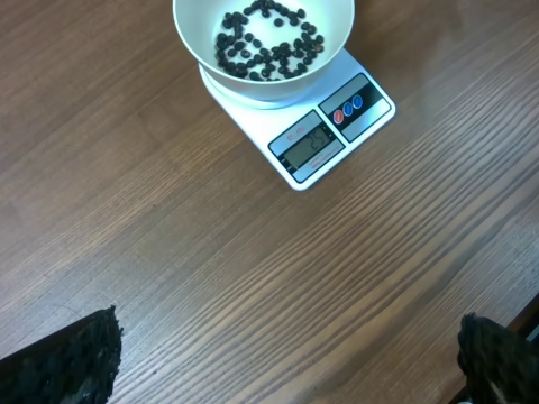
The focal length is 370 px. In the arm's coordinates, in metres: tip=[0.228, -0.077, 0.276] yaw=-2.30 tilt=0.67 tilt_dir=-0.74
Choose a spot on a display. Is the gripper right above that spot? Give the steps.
Display: at (314, 140)
Spot straight below the gripper: (292, 295)
Offset right in the image ~ 0.021 m
Offset up in the image ~ 0.164 m
Image right, in the arm's axes = (cos(yaw), sin(yaw)) = (cos(-2.30), sin(-2.30)) = (-0.666, -0.746)
Image up, in the arm's axes = (-sin(yaw), cos(yaw)) = (0.746, -0.666)
Move = offset right * image right + offset up * image up = 0.021 * (-0.666, -0.746) + 0.164 * (0.746, -0.666) = (0.108, -0.125) m
Goal = tip + move = (0.228, -0.077) + (0.108, -0.125) = (0.336, -0.202) m
Distance to move = sqrt(0.108**2 + (-0.125)**2) = 0.165 m
Lined up (within 0.02 m)? 0.165 >= 0.02, so no
